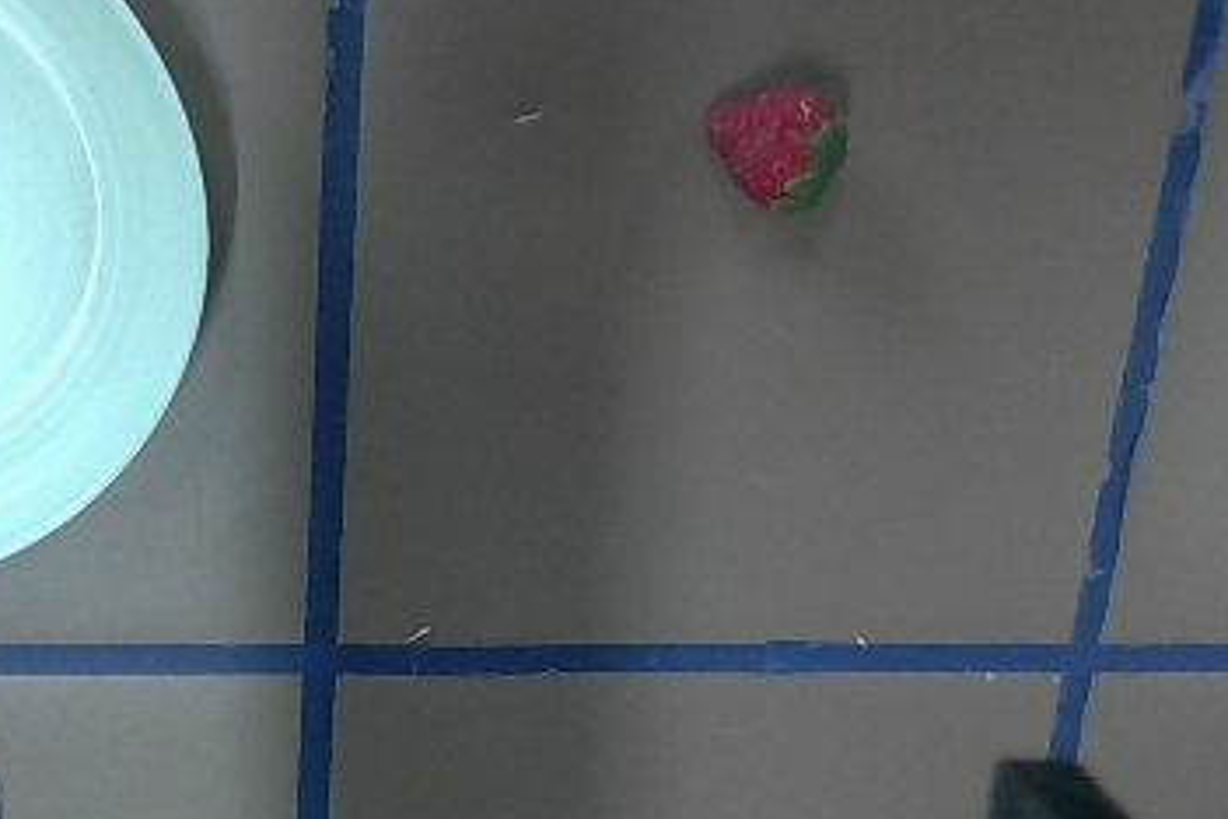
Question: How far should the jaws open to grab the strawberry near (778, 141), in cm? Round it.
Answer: Roughly 3cm.

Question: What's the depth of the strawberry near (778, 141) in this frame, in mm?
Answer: Approximately 426mm.

